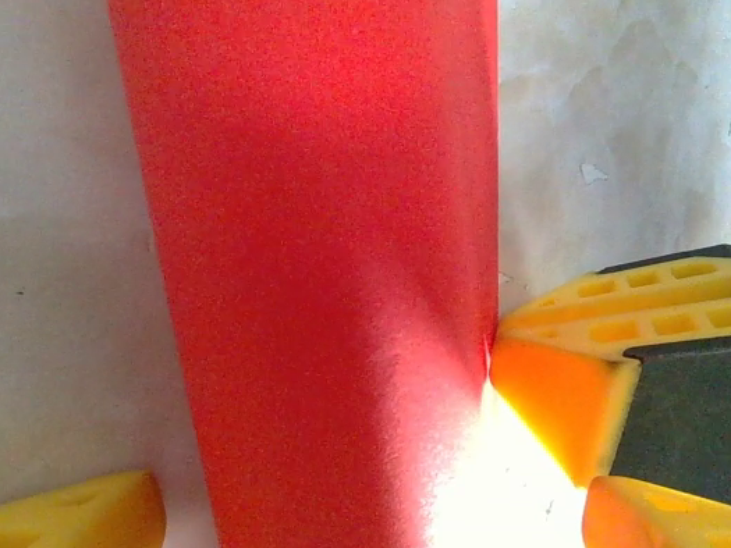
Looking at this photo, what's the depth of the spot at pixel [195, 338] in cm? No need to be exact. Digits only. 9
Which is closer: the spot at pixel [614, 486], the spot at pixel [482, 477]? spot at pixel [614, 486]
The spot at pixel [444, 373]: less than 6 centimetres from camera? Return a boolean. false
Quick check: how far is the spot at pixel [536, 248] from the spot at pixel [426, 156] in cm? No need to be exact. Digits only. 6
